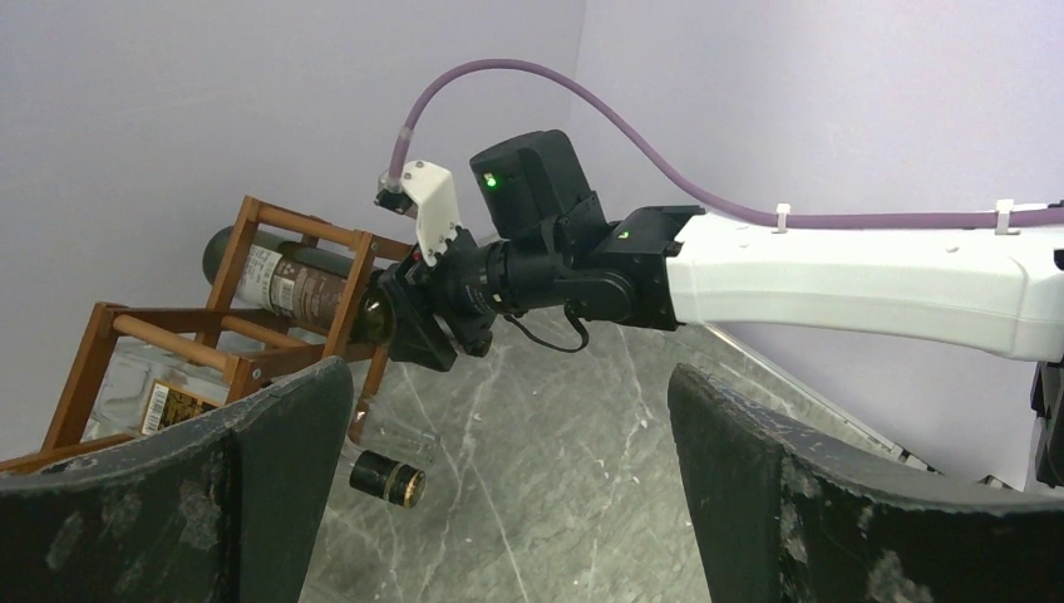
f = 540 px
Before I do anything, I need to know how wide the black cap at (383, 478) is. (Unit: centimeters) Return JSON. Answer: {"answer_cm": 2.8}
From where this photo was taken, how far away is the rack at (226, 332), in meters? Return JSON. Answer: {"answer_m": 0.493}
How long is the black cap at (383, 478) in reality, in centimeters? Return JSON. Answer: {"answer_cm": 5.4}
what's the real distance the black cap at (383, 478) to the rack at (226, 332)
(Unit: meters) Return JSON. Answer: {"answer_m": 0.223}
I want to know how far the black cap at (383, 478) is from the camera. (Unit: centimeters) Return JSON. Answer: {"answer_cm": 39.2}
